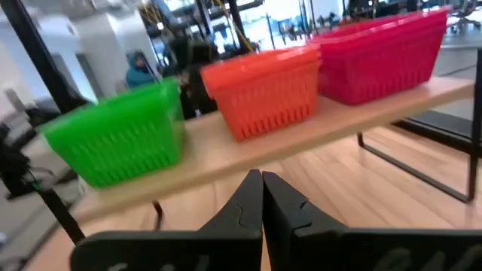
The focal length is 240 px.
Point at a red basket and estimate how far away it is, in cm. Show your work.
Position in the image: (260, 85)
Edges: (218, 104), (317, 78)
Span in pixels = √((317 − 218)² + (104 − 78)²) = 102 px
Actual span ≈ 10.1 cm
Depth = focal length × actual span ÷ span in pixels = 240 × 10.1 ÷ 102 = 23.8 cm
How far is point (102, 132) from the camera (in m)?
0.21
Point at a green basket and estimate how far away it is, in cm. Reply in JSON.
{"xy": [116, 139], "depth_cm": 22.0}
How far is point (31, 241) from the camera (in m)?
0.48
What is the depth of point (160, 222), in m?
0.41
